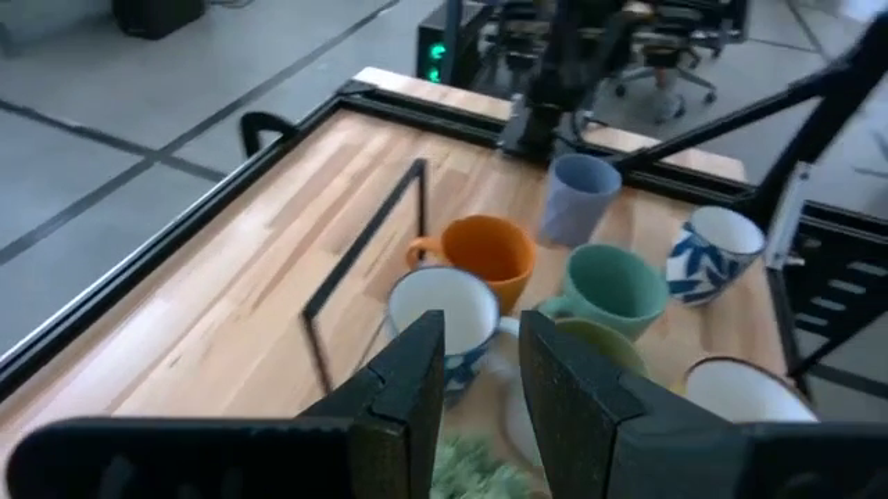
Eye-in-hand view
Please report the left/right offset of the teal green mug from the gripper. Report lengths in inches. Roughly is fine. Use a full sentence. The arm's lateral step to align the jaws with the teal green mug is 6 inches right.
By how much should the gripper move forward to bring its tips level with the teal green mug in inches? Roughly is fine. Use a full sentence. The approach depth from the fingertips to the teal green mug is about 11 inches.
